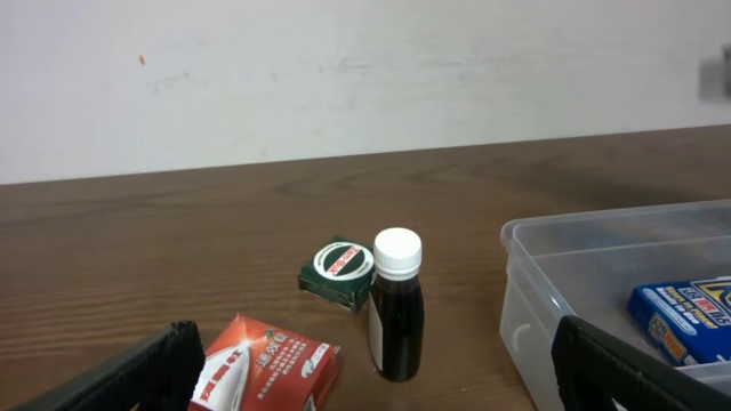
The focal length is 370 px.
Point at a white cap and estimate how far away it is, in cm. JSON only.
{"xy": [396, 246], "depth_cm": 22.6}
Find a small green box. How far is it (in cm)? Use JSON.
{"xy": [336, 274], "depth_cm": 33.5}
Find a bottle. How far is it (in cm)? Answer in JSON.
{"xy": [396, 301], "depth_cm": 23.5}
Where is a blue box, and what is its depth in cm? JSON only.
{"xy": [679, 309], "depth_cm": 27.3}
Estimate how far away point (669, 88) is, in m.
0.64
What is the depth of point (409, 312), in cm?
23.8
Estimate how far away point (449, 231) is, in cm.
43.2
